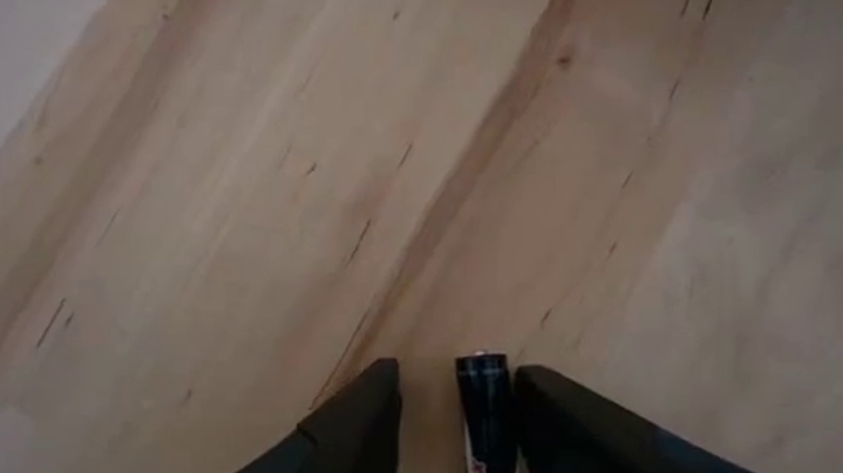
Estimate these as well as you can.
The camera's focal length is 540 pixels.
Query: From the jaws, how far left or right is the battery located at column 482, row 374 in cm? Answer in JSON. Positive means right.
Result: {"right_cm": 0.4}
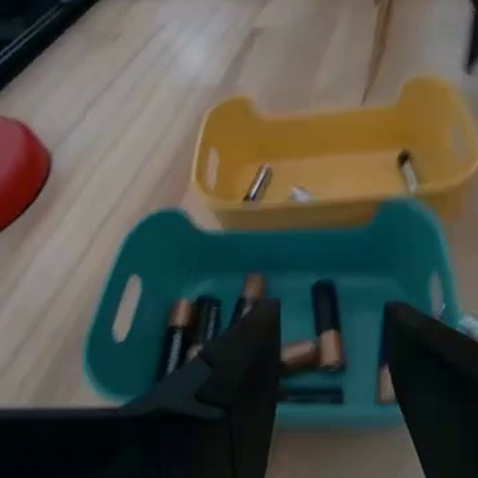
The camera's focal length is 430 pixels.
Query: From the jaws, how far left or right is the teal bin located at column 381, row 259 in cm? Answer in JSON. Count right as positive.
Result: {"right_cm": 4.0}
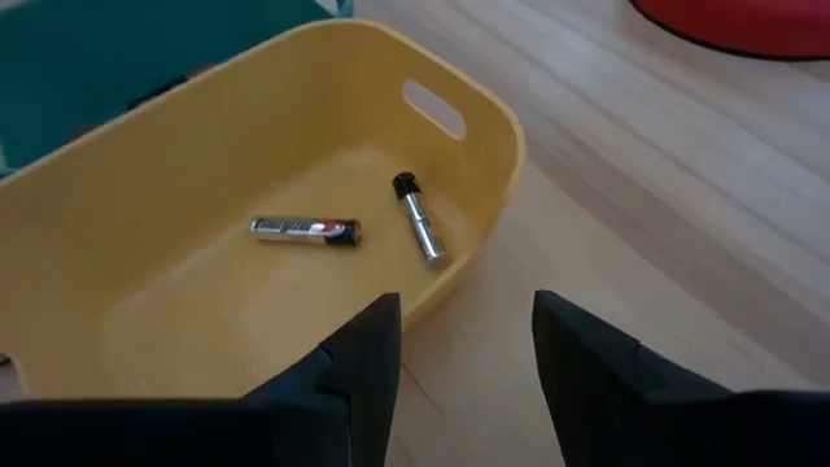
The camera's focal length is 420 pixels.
Query: From the jaws, how far left or right is the silvery battery located at column 272, row 228 in cm? Answer in JSON. Positive means right.
Result: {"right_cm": -6.9}
